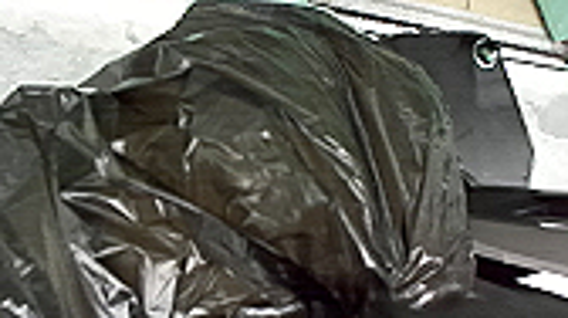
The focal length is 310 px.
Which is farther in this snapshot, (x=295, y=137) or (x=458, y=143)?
(x=458, y=143)

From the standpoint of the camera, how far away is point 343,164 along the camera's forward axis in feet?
0.430

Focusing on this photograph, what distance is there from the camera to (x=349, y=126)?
0.142 m

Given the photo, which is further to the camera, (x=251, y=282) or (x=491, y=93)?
(x=491, y=93)

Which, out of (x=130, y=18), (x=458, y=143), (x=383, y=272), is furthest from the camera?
(x=130, y=18)

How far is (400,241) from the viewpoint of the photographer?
12.9cm

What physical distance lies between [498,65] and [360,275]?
0.630 meters

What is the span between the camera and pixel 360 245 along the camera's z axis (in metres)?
0.124

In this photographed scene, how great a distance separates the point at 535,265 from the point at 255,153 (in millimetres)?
208

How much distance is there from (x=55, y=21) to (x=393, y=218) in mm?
840

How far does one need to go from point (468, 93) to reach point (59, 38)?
33.22 inches

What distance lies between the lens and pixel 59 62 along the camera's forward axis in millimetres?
653

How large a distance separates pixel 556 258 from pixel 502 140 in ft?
1.457

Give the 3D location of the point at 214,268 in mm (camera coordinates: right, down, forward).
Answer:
(-30, 49, 135)

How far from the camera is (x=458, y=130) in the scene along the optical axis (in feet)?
1.801

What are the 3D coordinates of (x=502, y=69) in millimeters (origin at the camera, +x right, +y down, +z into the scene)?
(414, -170, 580)

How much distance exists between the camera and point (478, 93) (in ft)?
1.850

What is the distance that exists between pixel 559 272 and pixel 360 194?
17.0cm

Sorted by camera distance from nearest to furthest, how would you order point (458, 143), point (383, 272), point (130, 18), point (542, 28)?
1. point (383, 272)
2. point (458, 143)
3. point (130, 18)
4. point (542, 28)

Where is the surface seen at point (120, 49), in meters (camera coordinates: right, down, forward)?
(-0.367, -0.246, 0.686)

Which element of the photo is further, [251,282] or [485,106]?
[485,106]

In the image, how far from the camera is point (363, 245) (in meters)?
0.124

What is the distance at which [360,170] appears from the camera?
0.432ft
